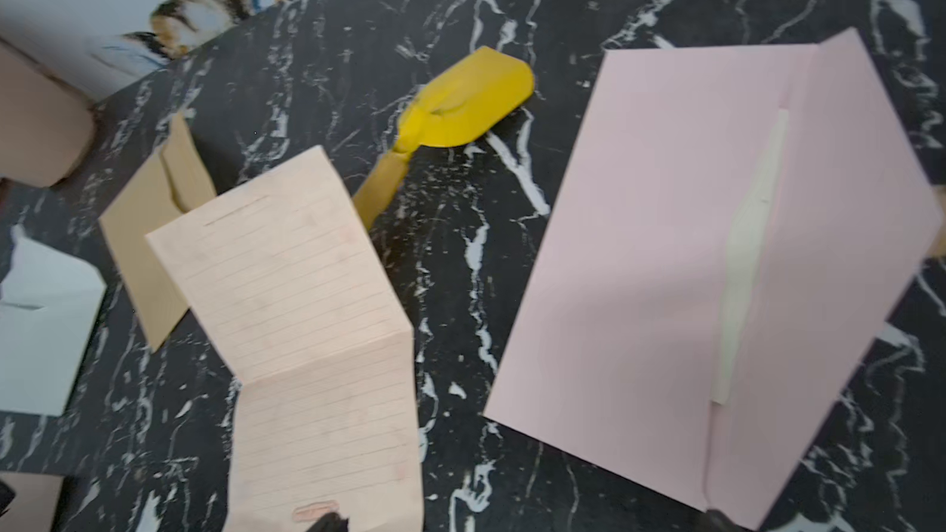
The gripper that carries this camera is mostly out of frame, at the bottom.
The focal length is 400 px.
1. how far do the fingers have to go forward to get to the pink envelope at (678, 261)
Approximately 4.8 in.
2. Would you say the pink envelope at (678, 261) is left or right of the gripper?
Right.
3. I want to point straight at the pink envelope at (678, 261). In my camera view, up or down?
Up.
